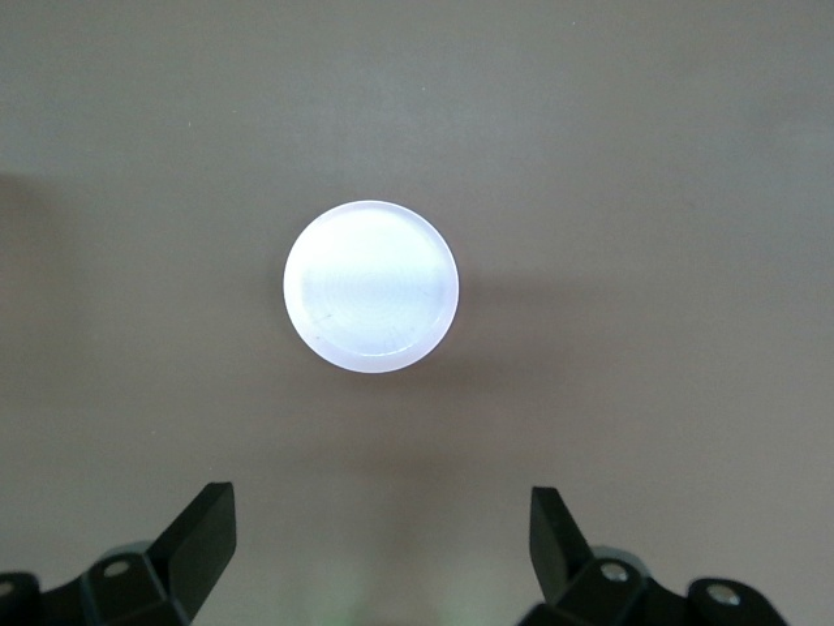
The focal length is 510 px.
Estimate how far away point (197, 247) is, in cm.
53.9
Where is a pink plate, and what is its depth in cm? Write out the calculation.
Pixel: (372, 286)
Endpoints: (283, 286), (459, 286)
Apparent size = 459 - 283 = 176 px
Physical size ≈ 18.6 cm
Distance from the camera = focal length · physical size / apparent size = 510 · 18.6 / 176 = 53.9 cm
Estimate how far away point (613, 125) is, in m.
0.514
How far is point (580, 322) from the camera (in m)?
0.562
